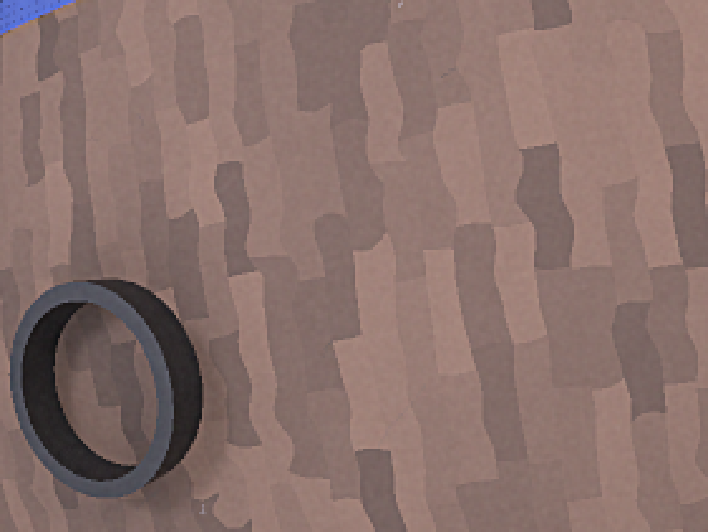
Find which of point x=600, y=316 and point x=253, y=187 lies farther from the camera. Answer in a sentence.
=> Point x=253, y=187 is the more distant one.
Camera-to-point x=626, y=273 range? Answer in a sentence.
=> Its depth is about 24.3 centimetres.
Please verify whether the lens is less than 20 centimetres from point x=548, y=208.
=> no
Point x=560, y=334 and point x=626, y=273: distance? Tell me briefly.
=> Roughly 3.3 centimetres.
